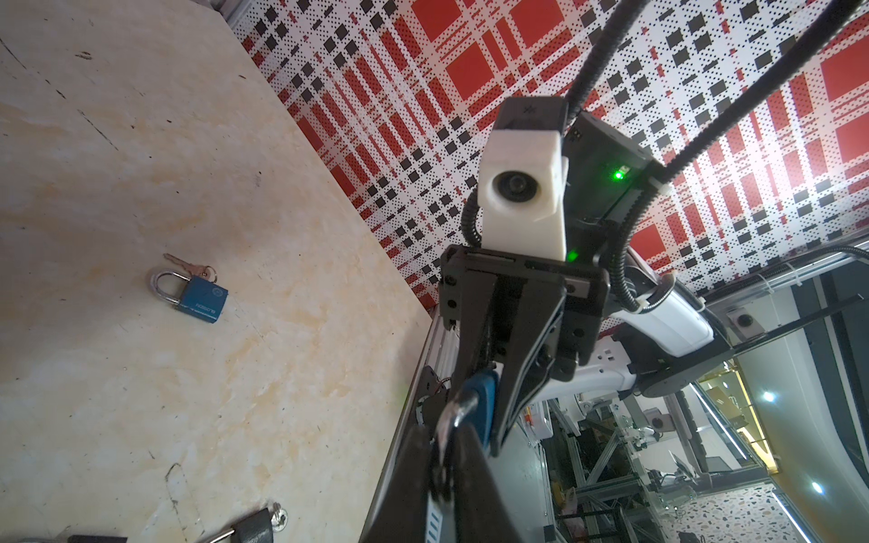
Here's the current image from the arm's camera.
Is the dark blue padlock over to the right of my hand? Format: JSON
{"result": false}
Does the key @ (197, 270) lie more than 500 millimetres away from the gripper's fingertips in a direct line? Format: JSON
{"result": false}
